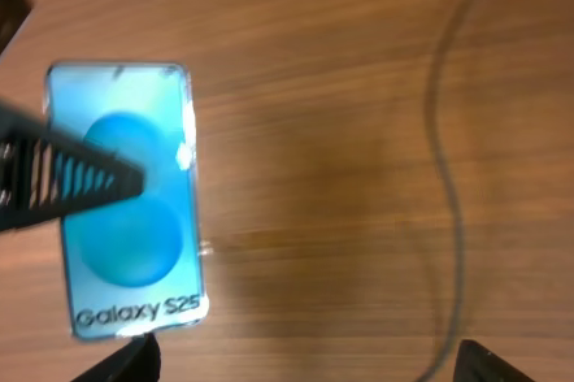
Question: How far in front of the tool tip does the phone near (118,103) sit along the tool axis, ignoring sideways offset? Answer in a sentence.
Answer: That'd be 149 millimetres.

Question: Tell me if the phone near (118,103) is further right than the fingers.
Answer: no

